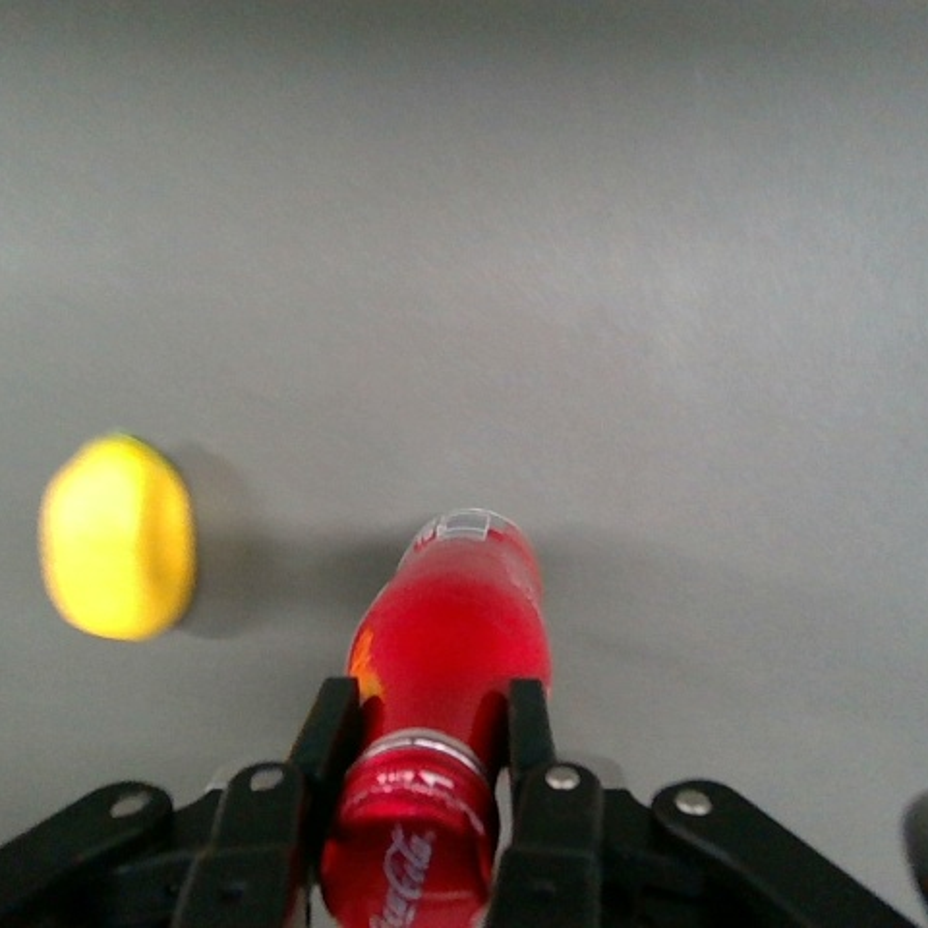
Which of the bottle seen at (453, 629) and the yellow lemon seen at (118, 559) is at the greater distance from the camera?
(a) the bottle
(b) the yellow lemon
(b)
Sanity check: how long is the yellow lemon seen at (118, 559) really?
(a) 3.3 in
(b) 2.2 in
(a)
